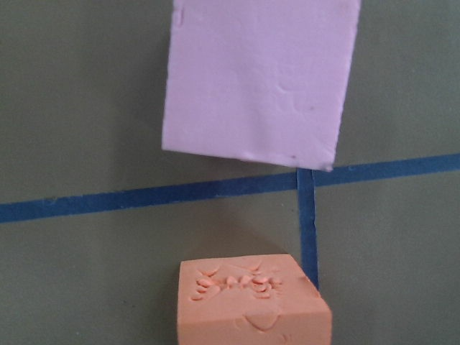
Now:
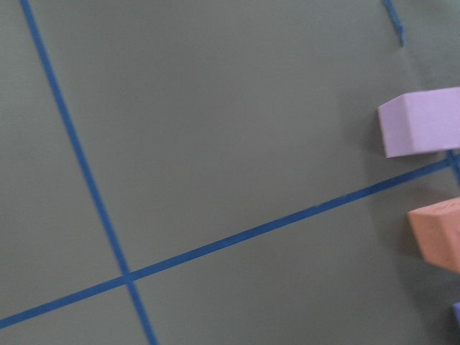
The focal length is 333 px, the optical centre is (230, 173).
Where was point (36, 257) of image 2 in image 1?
out of view
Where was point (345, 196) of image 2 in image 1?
[56, 200]
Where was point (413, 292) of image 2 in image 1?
out of view
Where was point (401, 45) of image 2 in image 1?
out of view
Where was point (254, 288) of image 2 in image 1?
out of view
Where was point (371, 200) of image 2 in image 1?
[113, 222]
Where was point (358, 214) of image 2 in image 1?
[77, 244]
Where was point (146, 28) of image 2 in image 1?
out of view
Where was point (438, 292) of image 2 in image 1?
out of view
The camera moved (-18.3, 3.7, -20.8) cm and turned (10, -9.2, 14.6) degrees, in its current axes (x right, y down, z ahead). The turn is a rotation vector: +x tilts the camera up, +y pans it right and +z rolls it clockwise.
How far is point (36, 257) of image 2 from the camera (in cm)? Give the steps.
In image 1: out of view, so can't triangulate
Estimated depth ~ 38.2 cm
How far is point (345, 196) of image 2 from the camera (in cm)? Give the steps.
In image 1: (56, 200)
Lens distortion: small
Corrected for the turn = (56, 200) rotated by (-10, 9.2, -14.6) degrees = (133, 292)
Disparity in x = 133 - 345 = -212 px
Pixels from centre = 133 - 230 = -97 px
Depth = (focal length * move right - pixels from centre * move ahead) / disparity = (333 * (-18.3) - (-97) * (-20.8)) / (-212) = (-6093.9 - 2017.6) / (-212) = -8111.5 / (-212) = 38.3 cm
